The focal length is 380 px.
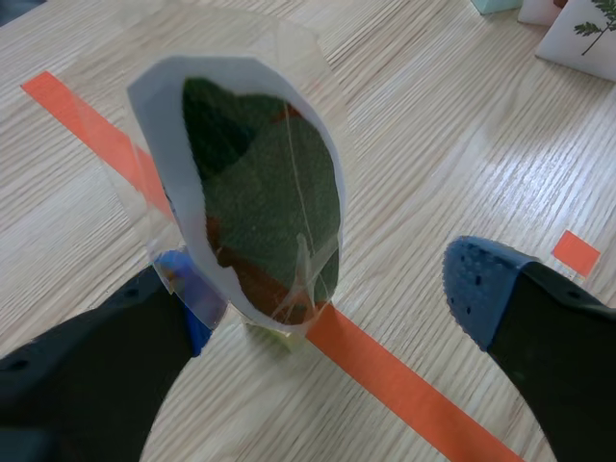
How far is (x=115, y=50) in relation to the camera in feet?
0.87

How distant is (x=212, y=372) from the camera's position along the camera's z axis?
0.18 m

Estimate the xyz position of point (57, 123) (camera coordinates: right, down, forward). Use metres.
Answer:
(-0.163, -0.074, 0.239)

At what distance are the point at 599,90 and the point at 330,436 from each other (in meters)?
0.27

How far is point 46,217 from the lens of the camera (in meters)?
0.21

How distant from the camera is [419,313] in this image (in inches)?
7.32

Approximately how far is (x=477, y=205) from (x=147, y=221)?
0.600 ft

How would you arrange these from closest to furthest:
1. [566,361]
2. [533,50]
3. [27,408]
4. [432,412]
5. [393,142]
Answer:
[27,408]
[566,361]
[432,412]
[393,142]
[533,50]

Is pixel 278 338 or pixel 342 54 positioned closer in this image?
pixel 278 338

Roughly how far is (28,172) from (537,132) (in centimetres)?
30.9

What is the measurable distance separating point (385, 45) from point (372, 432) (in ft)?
0.79

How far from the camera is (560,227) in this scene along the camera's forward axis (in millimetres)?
203

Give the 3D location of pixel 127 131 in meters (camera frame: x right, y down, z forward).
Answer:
(-0.116, -0.068, 0.236)

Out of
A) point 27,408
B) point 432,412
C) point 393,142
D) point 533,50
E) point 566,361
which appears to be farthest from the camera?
point 533,50

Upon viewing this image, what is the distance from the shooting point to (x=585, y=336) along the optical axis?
75 millimetres

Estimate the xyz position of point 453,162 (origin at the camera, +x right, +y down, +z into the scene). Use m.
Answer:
(0.083, -0.045, 0.221)

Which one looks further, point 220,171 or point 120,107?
point 120,107

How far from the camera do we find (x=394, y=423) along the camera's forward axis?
0.546 ft

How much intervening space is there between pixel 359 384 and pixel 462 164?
0.450ft

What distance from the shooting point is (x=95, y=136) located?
0.23 m

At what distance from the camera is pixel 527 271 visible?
90mm

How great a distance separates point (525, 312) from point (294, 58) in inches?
8.98
